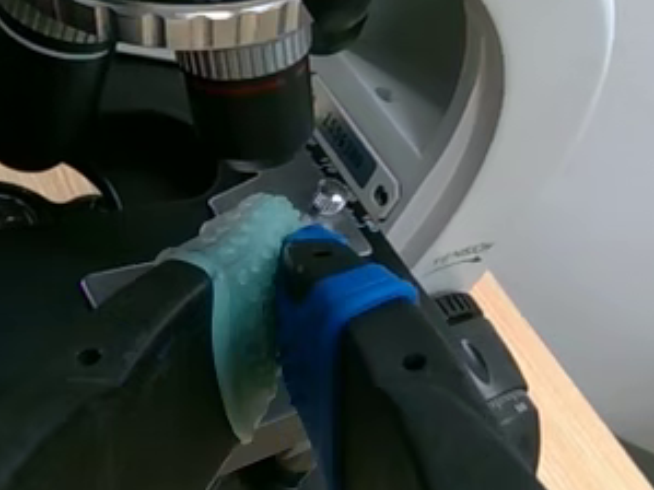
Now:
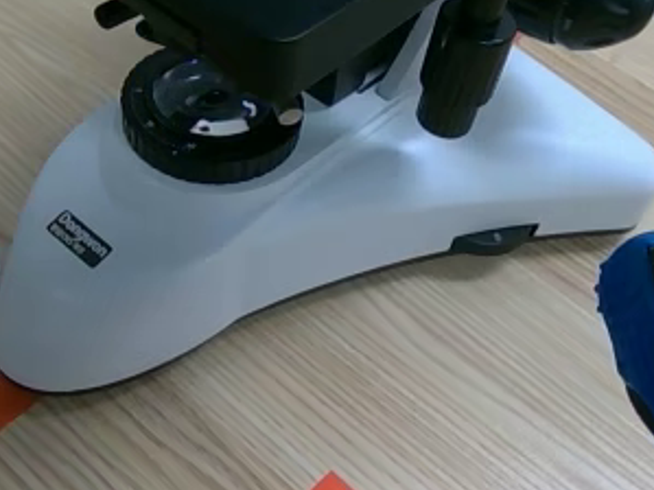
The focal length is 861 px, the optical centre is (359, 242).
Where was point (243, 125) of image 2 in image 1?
out of view
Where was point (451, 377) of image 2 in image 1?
out of view
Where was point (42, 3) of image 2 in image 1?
out of view
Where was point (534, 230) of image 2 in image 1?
out of view
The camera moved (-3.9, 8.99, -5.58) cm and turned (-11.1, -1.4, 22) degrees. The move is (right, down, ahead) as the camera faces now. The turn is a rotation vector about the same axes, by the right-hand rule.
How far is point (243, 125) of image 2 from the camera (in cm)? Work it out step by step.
Match in image 1: out of view, so can't triangulate
Depth: about 29.7 cm
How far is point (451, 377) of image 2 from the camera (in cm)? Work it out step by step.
Match in image 1: out of view, so can't triangulate
Depth: about 35.2 cm
